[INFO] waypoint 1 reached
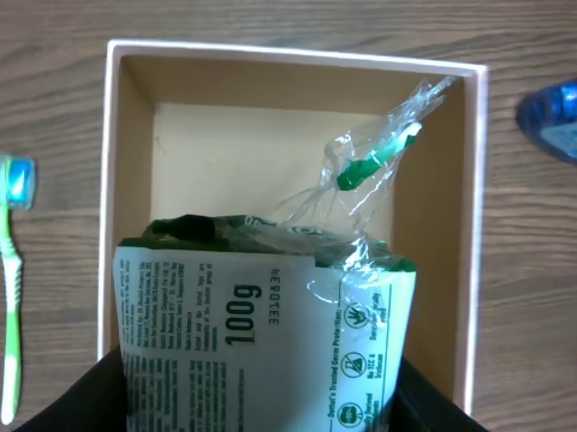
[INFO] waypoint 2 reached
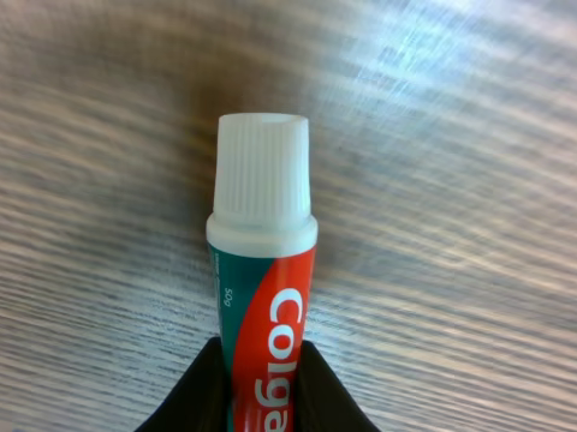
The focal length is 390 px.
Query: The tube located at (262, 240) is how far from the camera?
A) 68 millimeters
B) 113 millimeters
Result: A
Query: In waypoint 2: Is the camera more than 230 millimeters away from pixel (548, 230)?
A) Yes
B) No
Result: B
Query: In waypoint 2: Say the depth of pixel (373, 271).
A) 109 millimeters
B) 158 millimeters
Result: A
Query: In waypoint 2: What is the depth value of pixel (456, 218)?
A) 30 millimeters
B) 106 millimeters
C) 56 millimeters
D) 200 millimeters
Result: B
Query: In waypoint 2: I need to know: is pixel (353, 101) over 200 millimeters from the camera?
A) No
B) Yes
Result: A
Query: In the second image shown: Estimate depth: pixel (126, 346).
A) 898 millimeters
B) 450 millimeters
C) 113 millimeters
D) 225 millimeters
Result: C
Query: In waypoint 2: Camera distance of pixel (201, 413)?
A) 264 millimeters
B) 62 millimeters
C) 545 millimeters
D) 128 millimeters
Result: B
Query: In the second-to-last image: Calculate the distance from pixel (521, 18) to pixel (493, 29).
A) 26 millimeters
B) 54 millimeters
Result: A
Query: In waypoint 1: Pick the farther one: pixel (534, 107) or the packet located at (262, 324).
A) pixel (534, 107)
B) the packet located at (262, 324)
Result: A
